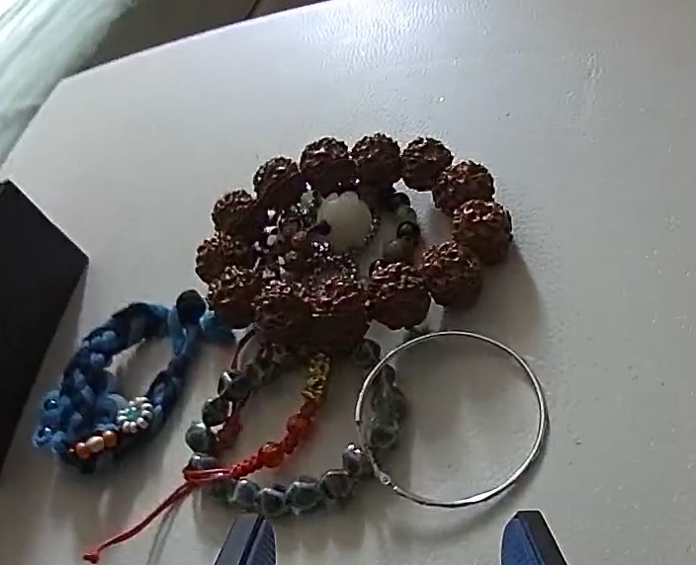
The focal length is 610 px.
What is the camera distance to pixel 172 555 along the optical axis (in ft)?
0.54

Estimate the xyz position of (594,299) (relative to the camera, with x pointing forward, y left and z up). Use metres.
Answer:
(0.164, -0.070, -0.004)

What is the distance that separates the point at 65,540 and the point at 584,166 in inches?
8.66

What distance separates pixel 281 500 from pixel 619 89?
188 millimetres

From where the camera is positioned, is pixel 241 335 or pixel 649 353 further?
pixel 241 335

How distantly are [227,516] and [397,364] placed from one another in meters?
0.07

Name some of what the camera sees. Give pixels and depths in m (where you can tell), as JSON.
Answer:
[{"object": "brown bead bracelet", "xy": [471, 222]}, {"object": "blue braided bracelet", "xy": [85, 386]}, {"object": "thin red cord", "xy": [143, 520]}, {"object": "silver bangle", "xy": [535, 407]}, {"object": "grey-green bead bracelet", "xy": [272, 501]}, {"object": "white table", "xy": [668, 188], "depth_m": 0.176}]

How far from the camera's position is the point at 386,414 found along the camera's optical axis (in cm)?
16.3

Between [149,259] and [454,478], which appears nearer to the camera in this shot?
[454,478]

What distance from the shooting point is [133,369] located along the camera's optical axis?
215mm

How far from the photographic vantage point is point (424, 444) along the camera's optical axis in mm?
158

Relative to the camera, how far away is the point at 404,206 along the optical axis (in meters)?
0.20

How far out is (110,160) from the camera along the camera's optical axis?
31.2cm

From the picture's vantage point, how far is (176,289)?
23.1 centimetres

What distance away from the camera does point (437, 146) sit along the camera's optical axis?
7.76 inches

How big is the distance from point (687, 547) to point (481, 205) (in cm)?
11.1

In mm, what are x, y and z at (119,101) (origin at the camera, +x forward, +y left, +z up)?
(352, 142, 117)

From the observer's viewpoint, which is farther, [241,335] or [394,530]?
[241,335]
